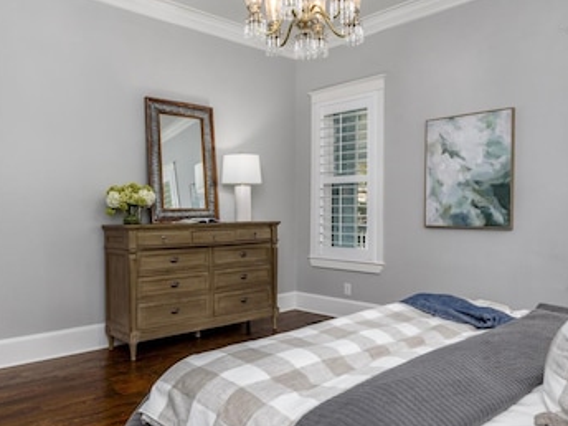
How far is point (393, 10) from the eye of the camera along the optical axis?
15.1 feet

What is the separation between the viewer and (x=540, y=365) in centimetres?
166

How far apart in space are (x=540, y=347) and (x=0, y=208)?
3386 millimetres

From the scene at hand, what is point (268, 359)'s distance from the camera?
164 centimetres

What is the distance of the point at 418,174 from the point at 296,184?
146 cm

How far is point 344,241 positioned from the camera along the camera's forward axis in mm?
5055

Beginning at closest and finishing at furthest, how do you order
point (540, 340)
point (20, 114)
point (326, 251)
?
1. point (540, 340)
2. point (20, 114)
3. point (326, 251)

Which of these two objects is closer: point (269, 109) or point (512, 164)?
point (512, 164)

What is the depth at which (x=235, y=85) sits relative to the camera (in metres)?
4.98

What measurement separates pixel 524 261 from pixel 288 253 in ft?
7.71

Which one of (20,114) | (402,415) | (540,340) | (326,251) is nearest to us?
(402,415)

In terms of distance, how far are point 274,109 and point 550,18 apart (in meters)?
2.51

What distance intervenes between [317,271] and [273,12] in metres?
3.20

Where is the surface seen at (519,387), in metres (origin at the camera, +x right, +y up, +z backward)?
(0.68, -0.51, -1.50)

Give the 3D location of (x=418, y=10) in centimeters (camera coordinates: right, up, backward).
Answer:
(112, 169, -448)

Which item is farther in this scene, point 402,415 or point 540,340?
point 540,340

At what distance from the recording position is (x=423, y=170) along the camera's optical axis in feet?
14.5

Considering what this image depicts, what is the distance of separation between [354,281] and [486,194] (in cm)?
151

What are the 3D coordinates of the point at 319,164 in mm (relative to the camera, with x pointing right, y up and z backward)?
(352, 488, -5293)

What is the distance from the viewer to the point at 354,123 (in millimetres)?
4989

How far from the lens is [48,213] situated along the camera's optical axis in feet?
12.2

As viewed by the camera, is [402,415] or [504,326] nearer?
[402,415]

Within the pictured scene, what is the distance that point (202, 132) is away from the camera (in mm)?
4653
